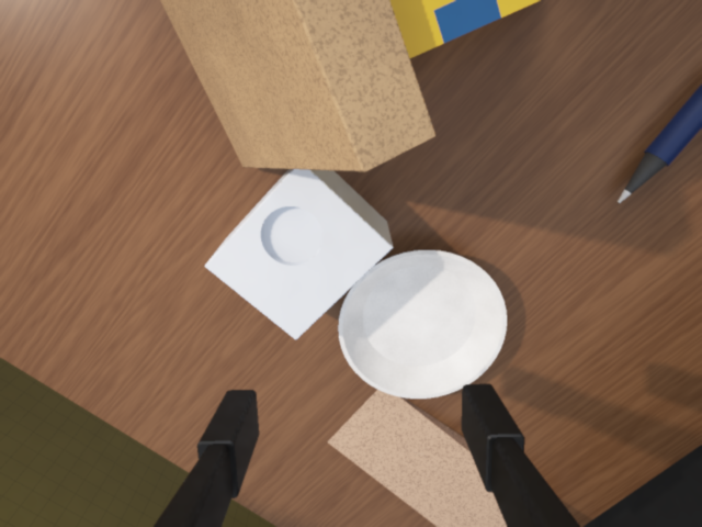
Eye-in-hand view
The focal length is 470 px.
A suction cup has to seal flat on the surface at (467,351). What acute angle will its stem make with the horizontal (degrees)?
46
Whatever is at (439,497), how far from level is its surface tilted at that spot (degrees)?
10
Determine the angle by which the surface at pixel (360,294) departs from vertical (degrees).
42
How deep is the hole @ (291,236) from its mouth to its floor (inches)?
0.2
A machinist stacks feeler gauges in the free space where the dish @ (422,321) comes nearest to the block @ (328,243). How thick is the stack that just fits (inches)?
0.3
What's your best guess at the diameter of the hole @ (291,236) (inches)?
1.2
